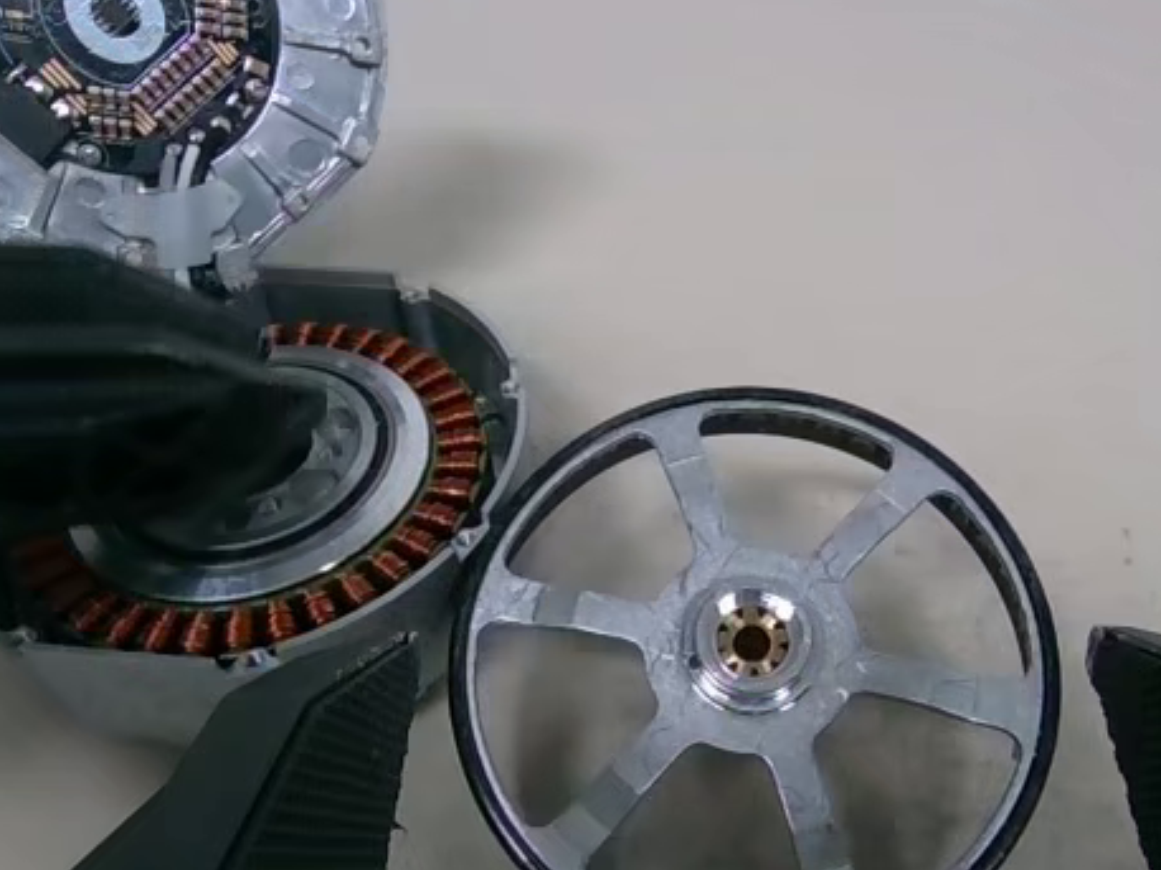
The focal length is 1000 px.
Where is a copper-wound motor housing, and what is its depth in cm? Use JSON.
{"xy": [140, 625], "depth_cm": 14.9}
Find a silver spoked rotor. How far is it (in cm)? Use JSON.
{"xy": [749, 640], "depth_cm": 13.9}
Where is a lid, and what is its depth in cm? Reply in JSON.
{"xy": [153, 105], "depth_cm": 17.5}
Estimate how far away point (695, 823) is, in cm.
14.8
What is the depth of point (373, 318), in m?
0.188
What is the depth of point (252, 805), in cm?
6.6
